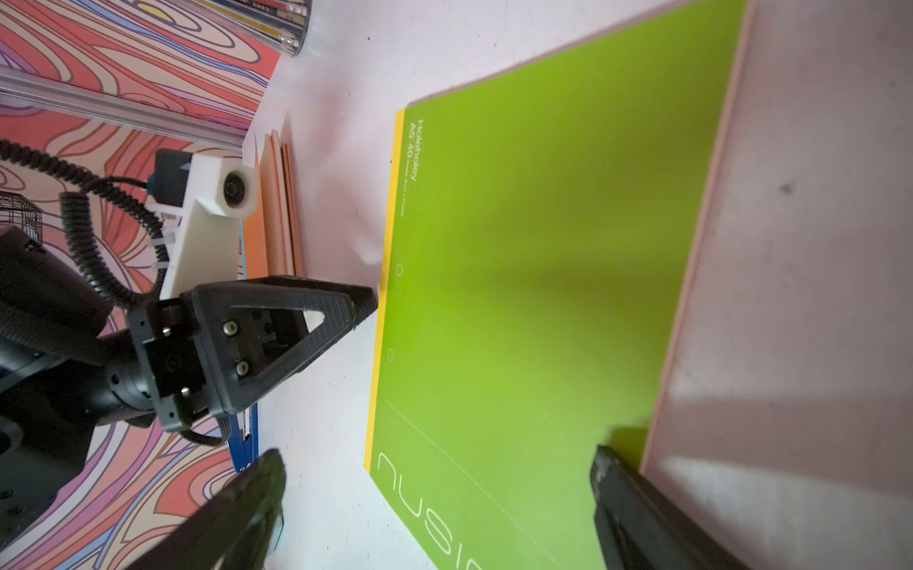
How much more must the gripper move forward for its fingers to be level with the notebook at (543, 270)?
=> The notebook at (543, 270): 45 millimeters.
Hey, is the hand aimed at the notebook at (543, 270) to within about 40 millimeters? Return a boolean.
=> False
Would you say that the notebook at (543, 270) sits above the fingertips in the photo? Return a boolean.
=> True.
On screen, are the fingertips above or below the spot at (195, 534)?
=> In the image, the fingertips are above the spot at (195, 534).
